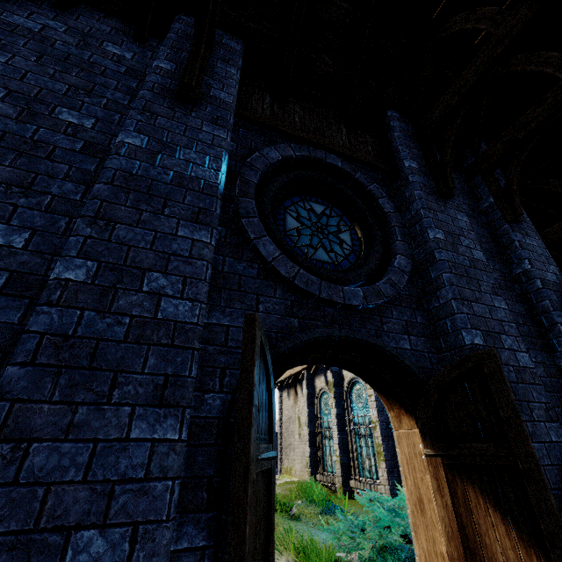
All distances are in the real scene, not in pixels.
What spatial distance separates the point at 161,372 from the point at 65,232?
58.9 inches

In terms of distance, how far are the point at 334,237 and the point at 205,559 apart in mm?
3476

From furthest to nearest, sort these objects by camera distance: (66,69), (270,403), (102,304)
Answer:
(66,69) > (270,403) > (102,304)

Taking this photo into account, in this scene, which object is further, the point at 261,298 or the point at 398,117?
the point at 398,117

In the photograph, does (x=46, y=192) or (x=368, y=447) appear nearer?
(x=46, y=192)

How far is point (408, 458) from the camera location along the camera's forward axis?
9.50ft

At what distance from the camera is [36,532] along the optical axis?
4.32 feet

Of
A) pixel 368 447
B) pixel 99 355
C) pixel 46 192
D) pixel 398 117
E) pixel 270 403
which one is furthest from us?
pixel 368 447

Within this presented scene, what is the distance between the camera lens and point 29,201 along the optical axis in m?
2.33

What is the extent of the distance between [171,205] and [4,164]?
143 cm

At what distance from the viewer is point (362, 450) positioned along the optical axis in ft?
37.1

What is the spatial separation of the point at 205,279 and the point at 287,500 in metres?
12.0

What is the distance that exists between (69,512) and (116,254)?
1.53 m

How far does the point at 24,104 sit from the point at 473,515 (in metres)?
5.51

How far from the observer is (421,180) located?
449 centimetres

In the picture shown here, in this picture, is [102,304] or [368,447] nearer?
[102,304]

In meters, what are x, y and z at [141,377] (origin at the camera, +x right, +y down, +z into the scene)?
(-0.88, 0.61, 1.77)

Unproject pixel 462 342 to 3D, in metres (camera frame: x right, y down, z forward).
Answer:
(2.04, 0.69, 3.15)

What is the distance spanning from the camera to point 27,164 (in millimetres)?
2477

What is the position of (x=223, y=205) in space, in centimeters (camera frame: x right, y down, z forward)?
(-66, -86, 322)

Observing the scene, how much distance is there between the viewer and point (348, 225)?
424cm

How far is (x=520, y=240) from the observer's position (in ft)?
15.7

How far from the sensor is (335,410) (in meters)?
13.3
